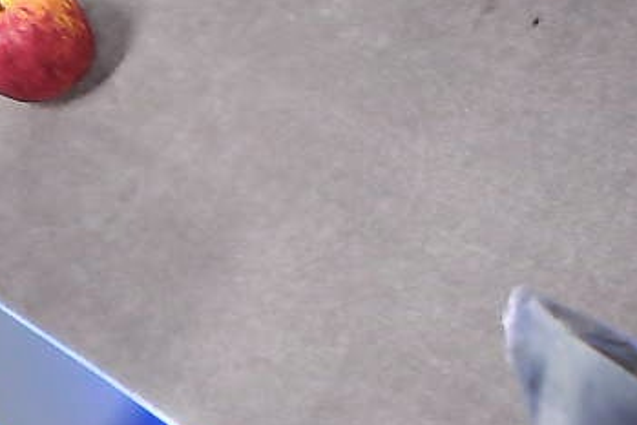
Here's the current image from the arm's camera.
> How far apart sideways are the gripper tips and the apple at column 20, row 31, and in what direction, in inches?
4.4 inches left, more or less.
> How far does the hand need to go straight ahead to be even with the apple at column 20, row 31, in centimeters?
Around 31.8 centimeters forward.
